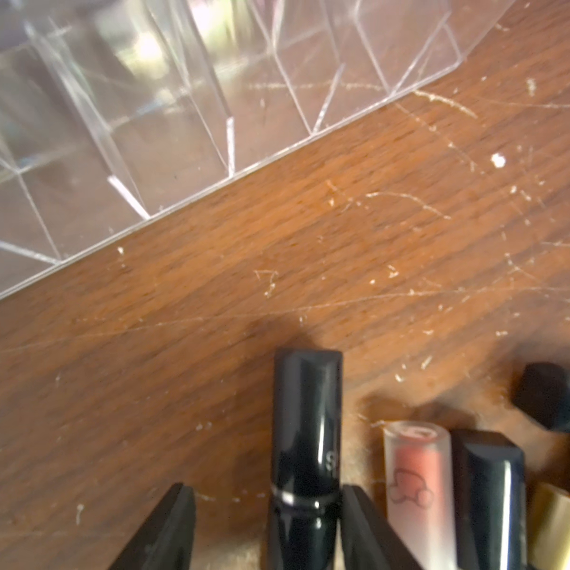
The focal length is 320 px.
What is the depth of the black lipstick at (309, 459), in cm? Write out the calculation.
Real span ≈ 1.9 cm
Edges: (271, 458), (340, 461)
Span in pixels = √((340 − 271)² + (461 − 458)²) = 69 px
Depth = focal length × real span ÷ span in pixels = 320 × 1.9 ÷ 69 = 8.8 cm
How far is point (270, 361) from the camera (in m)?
0.10
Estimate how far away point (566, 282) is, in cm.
11.5
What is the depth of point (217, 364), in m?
0.10
